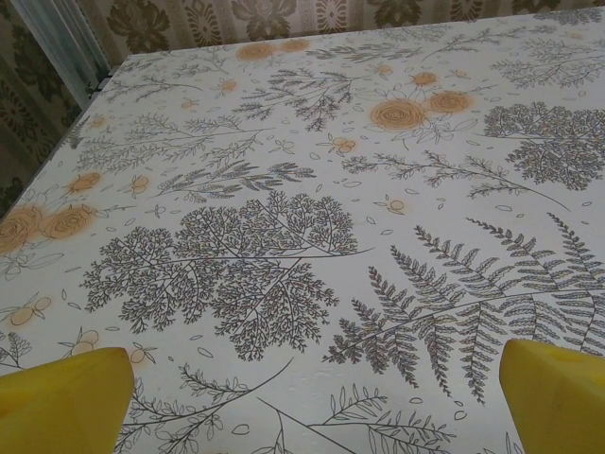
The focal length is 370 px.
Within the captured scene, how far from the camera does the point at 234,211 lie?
229 millimetres

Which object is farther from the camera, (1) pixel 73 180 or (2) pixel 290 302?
(1) pixel 73 180

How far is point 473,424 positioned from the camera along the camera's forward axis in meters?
0.140

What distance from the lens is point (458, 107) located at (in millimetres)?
272

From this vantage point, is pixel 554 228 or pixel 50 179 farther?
pixel 50 179

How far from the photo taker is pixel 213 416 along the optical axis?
153 millimetres

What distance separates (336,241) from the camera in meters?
0.205

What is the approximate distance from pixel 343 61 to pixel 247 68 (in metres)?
0.092

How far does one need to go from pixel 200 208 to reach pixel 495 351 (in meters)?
0.180

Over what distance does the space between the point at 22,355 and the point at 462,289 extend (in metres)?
0.219

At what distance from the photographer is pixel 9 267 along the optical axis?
22.0 cm

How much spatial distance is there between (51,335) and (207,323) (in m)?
0.082

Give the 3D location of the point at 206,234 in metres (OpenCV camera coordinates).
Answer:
(-0.059, 0.004, 0.219)

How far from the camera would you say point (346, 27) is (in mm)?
400

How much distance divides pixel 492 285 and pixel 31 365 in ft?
0.744

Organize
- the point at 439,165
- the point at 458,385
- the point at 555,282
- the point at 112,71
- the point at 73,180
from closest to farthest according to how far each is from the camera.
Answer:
the point at 458,385 < the point at 555,282 < the point at 439,165 < the point at 73,180 < the point at 112,71

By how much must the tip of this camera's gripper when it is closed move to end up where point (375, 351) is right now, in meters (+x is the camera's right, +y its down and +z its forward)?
(0.029, 0.020, 0.069)

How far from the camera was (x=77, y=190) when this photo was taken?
0.261 metres

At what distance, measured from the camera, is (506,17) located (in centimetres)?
35.8

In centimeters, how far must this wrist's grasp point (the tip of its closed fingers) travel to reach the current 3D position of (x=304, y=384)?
7.1

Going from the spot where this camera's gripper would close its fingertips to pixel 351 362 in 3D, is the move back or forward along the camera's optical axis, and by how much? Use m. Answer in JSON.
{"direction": "forward", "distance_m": 0.067}

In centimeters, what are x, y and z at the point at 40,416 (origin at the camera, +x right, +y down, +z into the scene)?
(-4.8, 3.4, 6.6)

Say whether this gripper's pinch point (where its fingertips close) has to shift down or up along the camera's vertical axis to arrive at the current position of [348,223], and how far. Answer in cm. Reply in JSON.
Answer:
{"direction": "up", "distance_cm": 3.7}

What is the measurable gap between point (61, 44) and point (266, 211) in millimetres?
343

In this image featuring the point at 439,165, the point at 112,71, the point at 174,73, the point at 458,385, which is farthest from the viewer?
the point at 112,71

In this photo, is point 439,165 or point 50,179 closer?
point 439,165

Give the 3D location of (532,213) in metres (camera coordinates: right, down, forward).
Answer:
(0.125, -0.008, 0.201)
